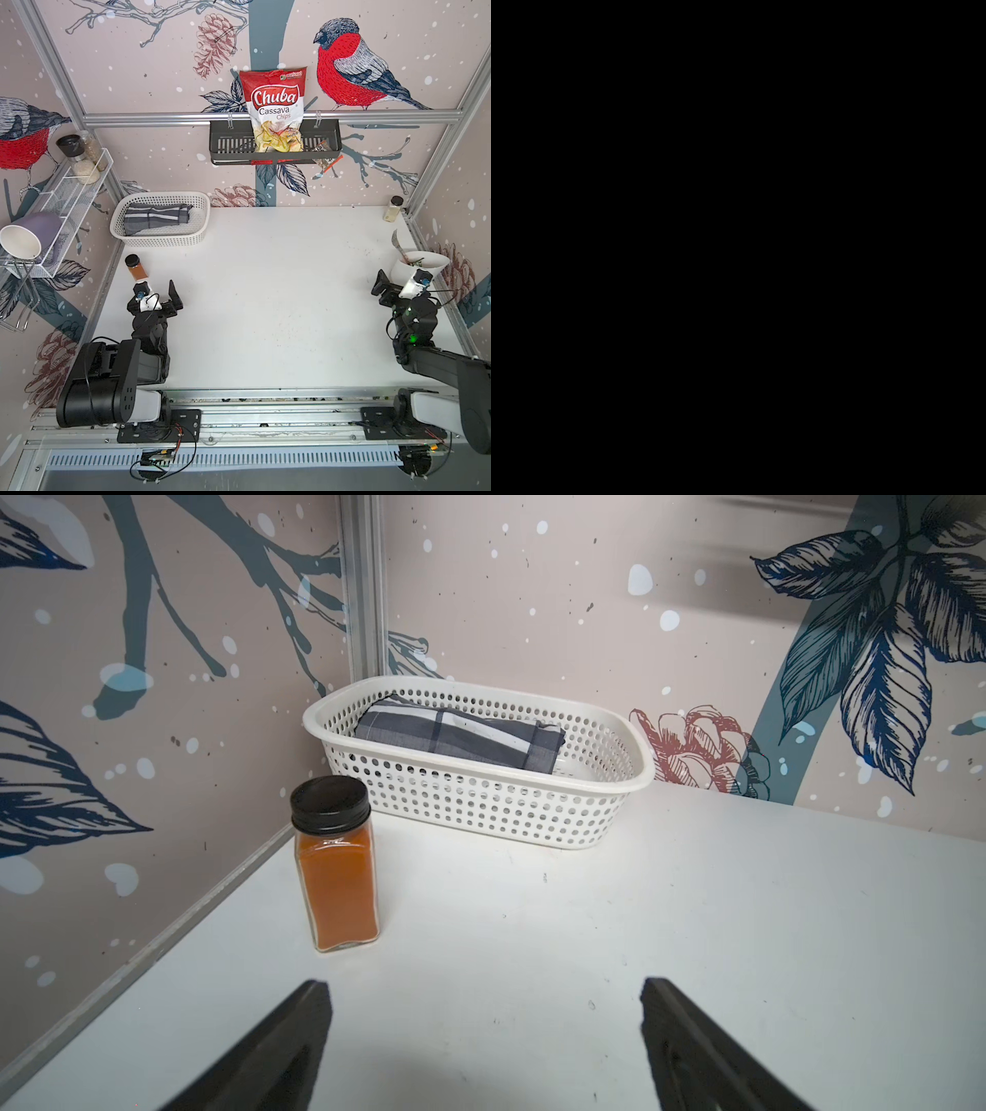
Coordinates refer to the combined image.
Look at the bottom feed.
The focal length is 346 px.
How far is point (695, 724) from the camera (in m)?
0.48
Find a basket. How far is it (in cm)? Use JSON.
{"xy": [481, 808], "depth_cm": 33.2}
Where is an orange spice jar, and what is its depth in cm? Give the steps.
Position in the image: (337, 868)
Edges: (328, 776), (342, 947)
Apparent size = sqrt((342 - 328)^2 + (947 - 776)^2) = 172 px
Real size: about 11.0 cm
Depth = focal length * real size / apparent size = 346 * 11.0 / 172 = 22.1 cm
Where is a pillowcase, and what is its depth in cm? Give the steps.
Position in the image: (458, 737)
Edges: (363, 714), (560, 752)
Apparent size = sqrt((560 - 363)^2 + (752 - 714)^2) = 201 px
Real size: about 23.9 cm
Depth = focal length * real size / apparent size = 346 * 23.9 / 201 = 41.1 cm
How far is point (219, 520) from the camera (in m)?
0.28
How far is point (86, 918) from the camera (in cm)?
23.2
